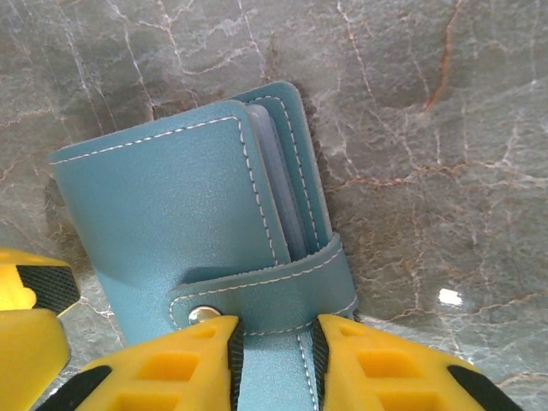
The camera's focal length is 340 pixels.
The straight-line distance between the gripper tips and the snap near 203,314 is 2.1cm.
